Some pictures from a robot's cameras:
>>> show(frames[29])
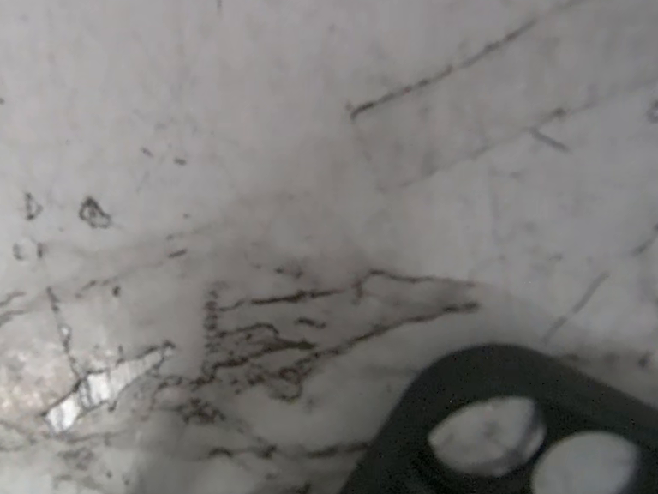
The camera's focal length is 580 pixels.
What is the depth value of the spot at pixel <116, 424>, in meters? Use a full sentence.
The estimated depth of the spot at pixel <116, 424> from the camera is 0.088 m.
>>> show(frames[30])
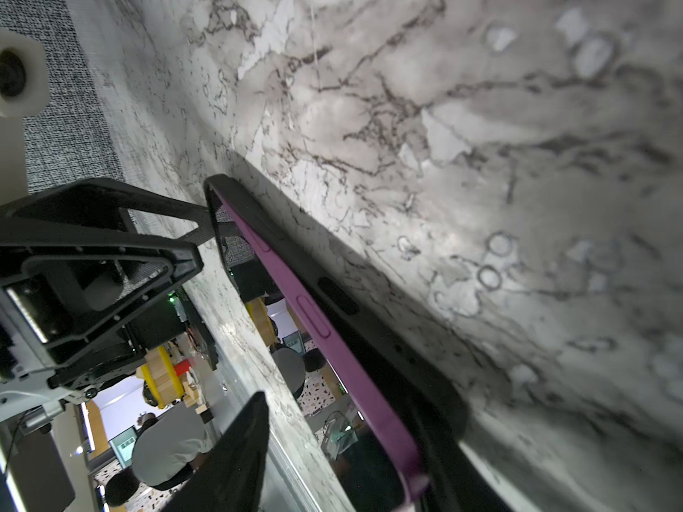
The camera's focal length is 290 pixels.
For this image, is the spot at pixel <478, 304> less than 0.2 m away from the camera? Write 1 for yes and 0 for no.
1
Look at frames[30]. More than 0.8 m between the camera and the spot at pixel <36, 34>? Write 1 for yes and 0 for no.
0
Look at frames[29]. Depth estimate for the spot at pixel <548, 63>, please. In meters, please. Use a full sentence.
Judging by eye, the spot at pixel <548, 63> is 0.078 m from the camera.
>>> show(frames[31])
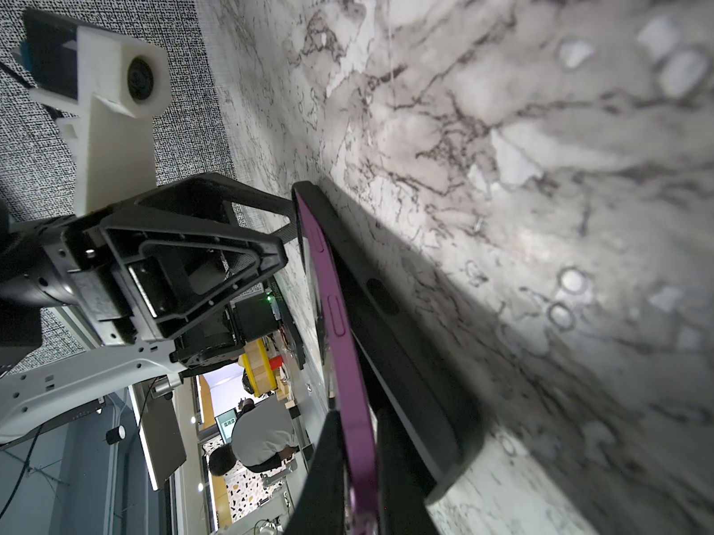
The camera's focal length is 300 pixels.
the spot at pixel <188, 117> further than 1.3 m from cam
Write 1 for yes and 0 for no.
0
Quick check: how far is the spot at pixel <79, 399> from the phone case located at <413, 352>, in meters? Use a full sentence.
Measured point to point, the spot at pixel <79, 399> and the phone case located at <413, 352> are 0.455 m apart.
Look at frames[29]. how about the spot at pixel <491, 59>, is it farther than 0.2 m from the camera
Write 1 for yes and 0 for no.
0
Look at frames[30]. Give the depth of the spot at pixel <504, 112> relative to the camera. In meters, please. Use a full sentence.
From where the picture was taken, the spot at pixel <504, 112> is about 0.052 m away.
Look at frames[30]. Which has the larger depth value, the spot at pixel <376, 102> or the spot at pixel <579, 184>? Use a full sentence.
From the camera's viewpoint, the farther of the spot at pixel <376, 102> and the spot at pixel <579, 184> is the spot at pixel <376, 102>.
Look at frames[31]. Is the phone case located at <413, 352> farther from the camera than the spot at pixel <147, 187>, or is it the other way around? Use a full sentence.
From the camera's viewpoint, the farther of the phone case located at <413, 352> and the spot at pixel <147, 187> is the spot at pixel <147, 187>.
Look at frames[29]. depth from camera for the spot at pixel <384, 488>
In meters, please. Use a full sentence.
Measured from the camera, the spot at pixel <384, 488> is 0.088 m away.
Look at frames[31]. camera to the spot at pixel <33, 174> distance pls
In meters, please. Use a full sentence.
The image puts the spot at pixel <33, 174> at a depth of 0.513 m.
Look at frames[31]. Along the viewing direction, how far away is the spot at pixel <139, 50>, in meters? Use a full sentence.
The spot at pixel <139, 50> is at a depth of 0.145 m.
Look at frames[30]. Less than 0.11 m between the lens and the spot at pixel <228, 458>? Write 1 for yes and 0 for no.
1
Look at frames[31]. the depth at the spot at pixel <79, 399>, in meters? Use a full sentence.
The spot at pixel <79, 399> appears at a camera distance of 0.368 m.
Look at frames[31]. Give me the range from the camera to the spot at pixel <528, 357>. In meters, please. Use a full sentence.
The camera sees the spot at pixel <528, 357> at a depth of 0.070 m.
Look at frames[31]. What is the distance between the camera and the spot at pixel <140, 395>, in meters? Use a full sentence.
In camera coordinates, the spot at pixel <140, 395> has a depth of 0.840 m.
